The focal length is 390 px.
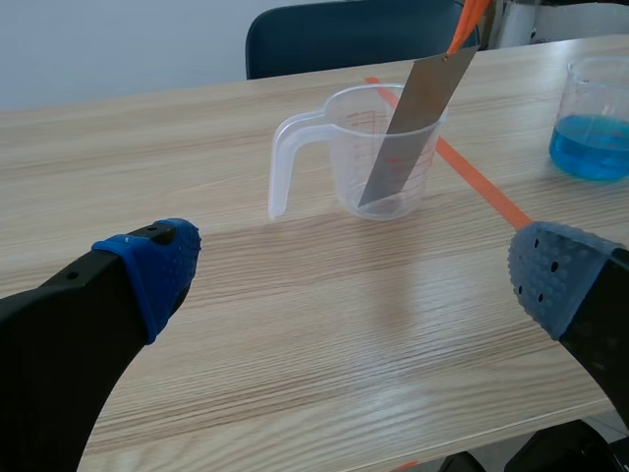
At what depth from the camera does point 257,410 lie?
21.1 centimetres

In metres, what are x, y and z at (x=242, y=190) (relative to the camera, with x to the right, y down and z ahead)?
(-0.074, -0.052, 0.379)

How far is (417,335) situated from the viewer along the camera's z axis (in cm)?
24.2

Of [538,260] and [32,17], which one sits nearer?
[538,260]

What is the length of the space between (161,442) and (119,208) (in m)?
0.241

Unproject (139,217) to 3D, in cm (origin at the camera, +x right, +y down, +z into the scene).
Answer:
(-16.5, -2.3, 35.5)

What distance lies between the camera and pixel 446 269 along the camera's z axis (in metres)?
0.283

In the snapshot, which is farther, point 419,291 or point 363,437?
point 419,291

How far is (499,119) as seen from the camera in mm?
471

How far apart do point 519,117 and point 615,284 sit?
0.469m

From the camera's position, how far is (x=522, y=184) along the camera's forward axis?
36.2 cm

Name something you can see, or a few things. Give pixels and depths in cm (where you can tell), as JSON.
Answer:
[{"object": "pale wooden table", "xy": [247, 325], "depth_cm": 25.4}, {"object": "grey rectangular metal plate", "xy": [418, 109], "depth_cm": 26.4}, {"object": "clear plastic handled beaker", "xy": [339, 138]}]

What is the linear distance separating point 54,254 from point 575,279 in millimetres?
365

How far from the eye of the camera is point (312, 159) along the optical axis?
419 mm

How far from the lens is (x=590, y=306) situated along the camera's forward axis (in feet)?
0.269

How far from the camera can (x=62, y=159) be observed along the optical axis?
452mm

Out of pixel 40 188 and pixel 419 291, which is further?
pixel 40 188

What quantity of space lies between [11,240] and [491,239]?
411 mm
